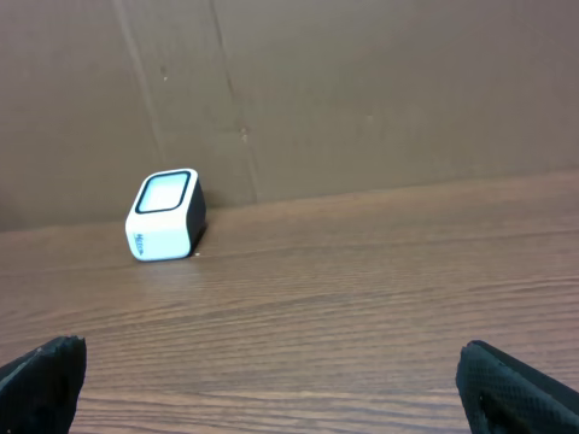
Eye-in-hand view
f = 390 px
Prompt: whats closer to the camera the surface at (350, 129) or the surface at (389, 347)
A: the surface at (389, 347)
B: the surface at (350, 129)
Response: A

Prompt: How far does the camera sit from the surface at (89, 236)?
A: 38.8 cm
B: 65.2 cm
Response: B

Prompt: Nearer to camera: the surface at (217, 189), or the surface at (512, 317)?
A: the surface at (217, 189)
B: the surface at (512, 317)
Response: B

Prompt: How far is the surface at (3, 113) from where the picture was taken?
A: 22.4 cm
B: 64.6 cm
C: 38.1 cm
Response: B

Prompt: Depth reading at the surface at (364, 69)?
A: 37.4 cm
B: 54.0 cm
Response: B

